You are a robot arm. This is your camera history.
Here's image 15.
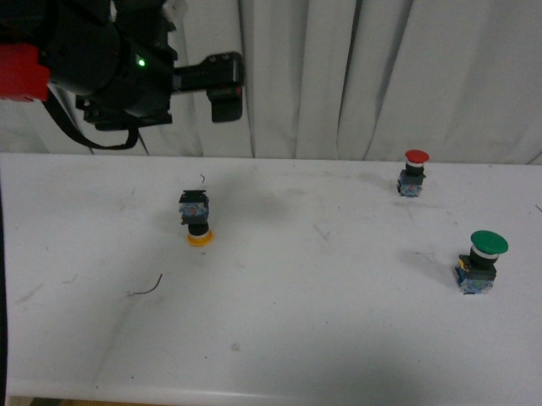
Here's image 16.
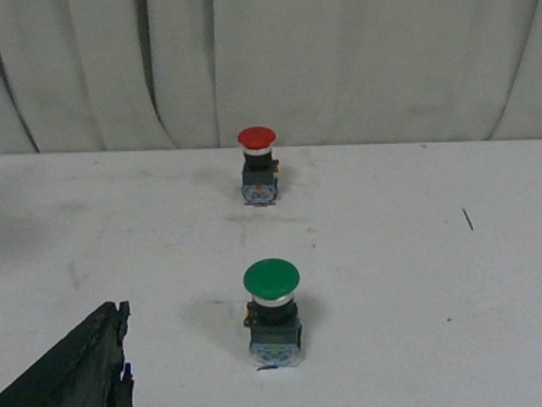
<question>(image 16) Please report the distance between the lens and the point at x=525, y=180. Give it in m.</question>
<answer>0.613 m.</answer>
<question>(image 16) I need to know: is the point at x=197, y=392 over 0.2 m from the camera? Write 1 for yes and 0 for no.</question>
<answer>1</answer>
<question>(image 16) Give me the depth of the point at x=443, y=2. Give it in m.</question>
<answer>0.570 m.</answer>
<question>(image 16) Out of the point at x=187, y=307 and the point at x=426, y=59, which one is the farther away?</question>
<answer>The point at x=426, y=59.</answer>
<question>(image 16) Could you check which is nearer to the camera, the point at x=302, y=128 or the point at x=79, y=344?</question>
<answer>The point at x=79, y=344.</answer>
